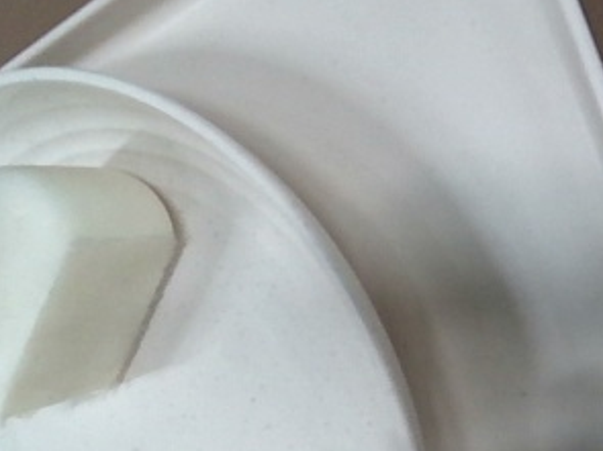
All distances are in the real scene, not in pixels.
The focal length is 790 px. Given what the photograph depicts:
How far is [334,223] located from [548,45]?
0.207 feet

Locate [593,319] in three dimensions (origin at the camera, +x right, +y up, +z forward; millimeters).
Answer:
(58, -19, 149)

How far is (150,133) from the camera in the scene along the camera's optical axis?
0.21 meters

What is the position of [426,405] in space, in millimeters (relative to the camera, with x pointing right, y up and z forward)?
(28, -40, 174)

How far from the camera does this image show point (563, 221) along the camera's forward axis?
15.1 cm

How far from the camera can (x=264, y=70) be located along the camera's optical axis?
0.19m

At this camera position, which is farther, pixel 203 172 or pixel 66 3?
pixel 66 3

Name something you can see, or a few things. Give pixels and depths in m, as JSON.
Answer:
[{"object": "bun", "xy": [52, 290], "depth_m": 0.187}]

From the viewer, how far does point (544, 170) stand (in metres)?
0.15

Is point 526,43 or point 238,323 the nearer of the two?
point 526,43

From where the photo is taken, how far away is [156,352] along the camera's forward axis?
0.728 feet

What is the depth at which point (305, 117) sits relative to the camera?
184mm

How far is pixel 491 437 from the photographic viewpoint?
0.17 m

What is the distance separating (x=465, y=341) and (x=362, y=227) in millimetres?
35

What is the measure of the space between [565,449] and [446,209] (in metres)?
0.06

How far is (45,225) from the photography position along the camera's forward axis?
18.6 cm

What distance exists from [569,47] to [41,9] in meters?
0.15

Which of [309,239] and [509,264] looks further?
[309,239]
